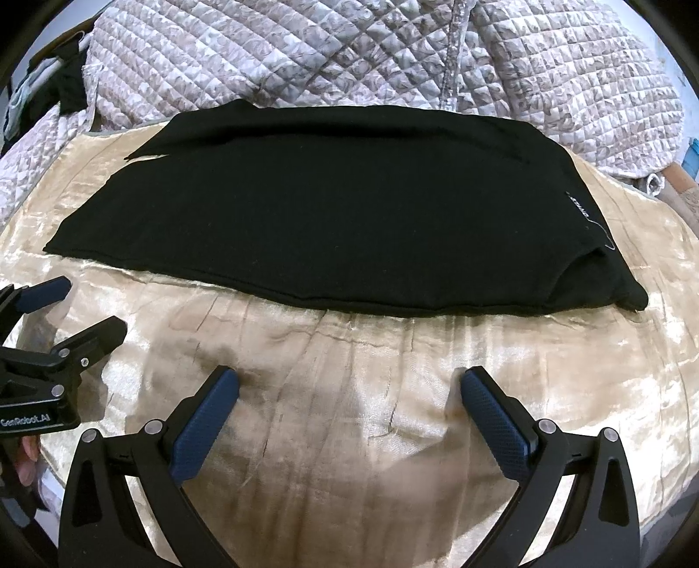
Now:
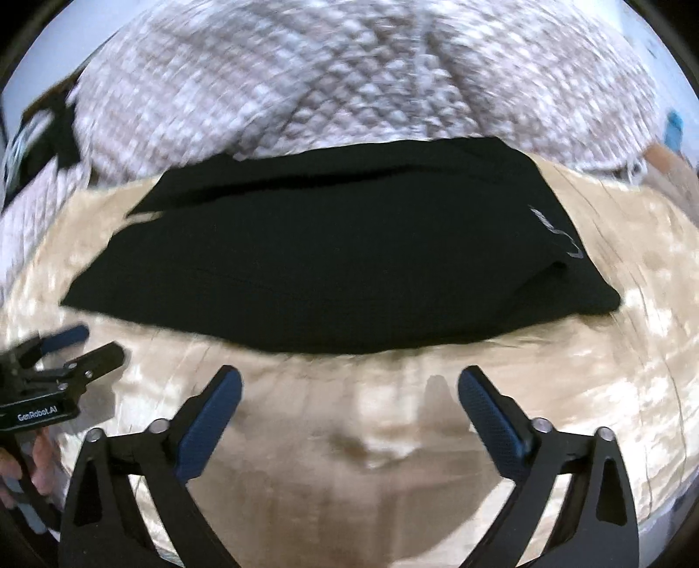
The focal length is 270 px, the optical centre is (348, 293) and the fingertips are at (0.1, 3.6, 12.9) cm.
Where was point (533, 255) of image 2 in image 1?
[569, 240]
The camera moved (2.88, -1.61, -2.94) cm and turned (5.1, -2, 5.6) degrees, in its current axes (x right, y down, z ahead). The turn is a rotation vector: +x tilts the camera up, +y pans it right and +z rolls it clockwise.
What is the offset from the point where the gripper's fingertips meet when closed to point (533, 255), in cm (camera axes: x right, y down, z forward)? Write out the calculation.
Match in image 1: (569, 240)
Lens distortion: too large to triangulate
Estimated depth ≈ 17.0 cm
Right of the camera ≈ 14.2 cm
Down from the camera ≈ -2.9 cm
Offset = (right, down, depth) − fingertips = (14.2, -2.9, 17.0) − (0.1, 3.6, 12.9) = (14.1, -6.5, 4.1) cm
Would closing now pinch that exact spot? no
